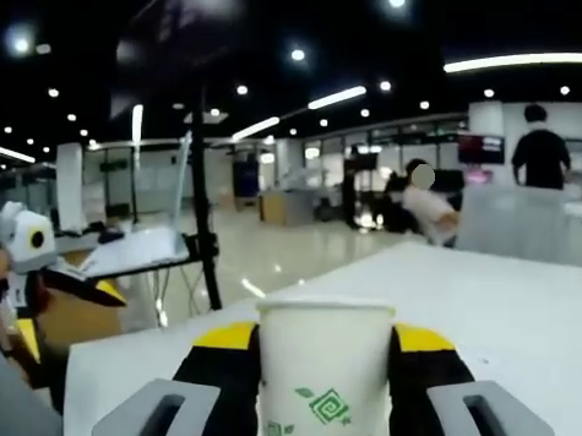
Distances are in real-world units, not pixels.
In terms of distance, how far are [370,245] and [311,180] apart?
220.9 cm

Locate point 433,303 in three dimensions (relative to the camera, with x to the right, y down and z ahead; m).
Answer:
(0.322, 0.201, 0.511)

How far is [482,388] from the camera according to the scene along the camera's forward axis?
0.153ft

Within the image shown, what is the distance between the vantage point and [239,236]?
4.904 meters

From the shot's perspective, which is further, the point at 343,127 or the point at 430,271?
the point at 343,127

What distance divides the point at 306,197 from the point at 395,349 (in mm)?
5382

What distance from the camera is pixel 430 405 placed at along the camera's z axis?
48mm

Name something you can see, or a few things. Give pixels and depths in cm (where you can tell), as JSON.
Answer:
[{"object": "table", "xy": [554, 326]}, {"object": "white paper cup", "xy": [324, 392], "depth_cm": 7.7}, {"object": "black pole stand", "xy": [201, 208], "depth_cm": 65.5}]

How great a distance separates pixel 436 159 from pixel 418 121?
0.949 m

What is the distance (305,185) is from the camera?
5.615 meters

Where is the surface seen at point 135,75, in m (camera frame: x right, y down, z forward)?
(-0.452, -0.391, 0.553)

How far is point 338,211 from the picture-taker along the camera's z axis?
545.9 cm

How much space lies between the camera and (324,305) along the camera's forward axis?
8.7 centimetres

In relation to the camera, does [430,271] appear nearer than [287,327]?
No

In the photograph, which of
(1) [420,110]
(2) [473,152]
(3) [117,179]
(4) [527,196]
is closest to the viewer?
(4) [527,196]

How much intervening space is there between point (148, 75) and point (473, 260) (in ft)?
3.771

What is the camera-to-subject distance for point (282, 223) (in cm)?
541.3

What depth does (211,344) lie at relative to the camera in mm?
85
